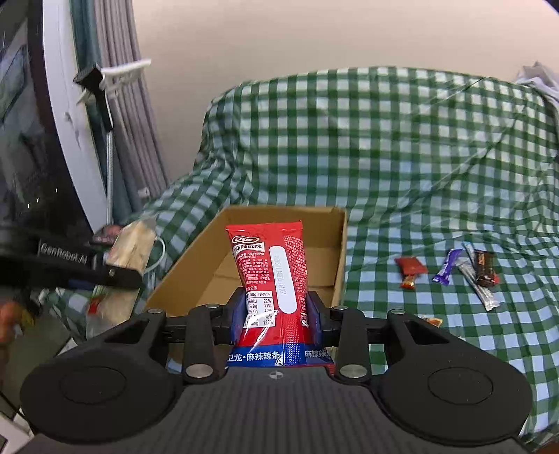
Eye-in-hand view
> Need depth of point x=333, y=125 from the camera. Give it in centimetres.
around 68.6 centimetres
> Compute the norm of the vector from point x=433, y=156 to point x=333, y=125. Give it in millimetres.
around 302 millimetres
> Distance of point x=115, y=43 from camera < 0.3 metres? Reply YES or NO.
NO
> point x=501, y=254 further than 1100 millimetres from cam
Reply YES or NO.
NO
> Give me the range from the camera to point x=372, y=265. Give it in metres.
around 0.558 metres
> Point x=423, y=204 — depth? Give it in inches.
around 25.1 inches
